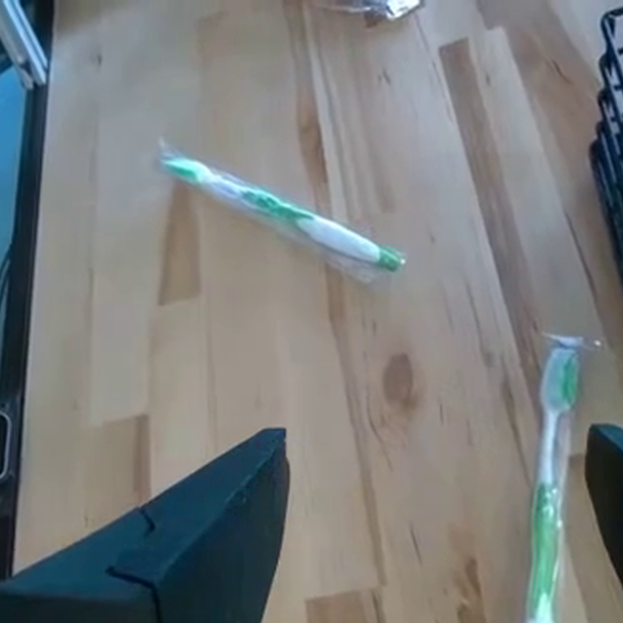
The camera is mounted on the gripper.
[request] What's the approach distance from the fingertips to the toothbrush seen at (324, 231)?
[reply] 276 mm
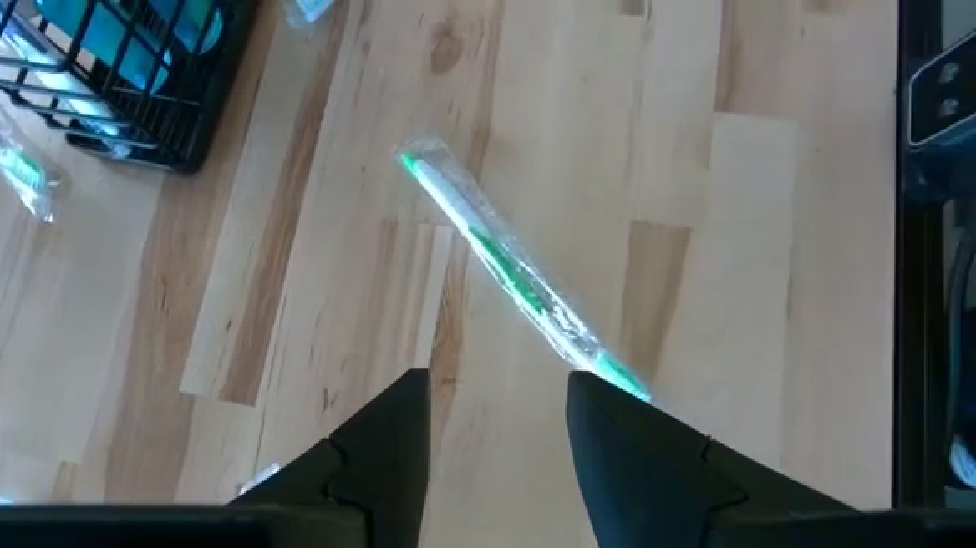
[request] What's the approach distance from the fingertips to the small blue bottle seen at (142, 60)?
[reply] 214 mm
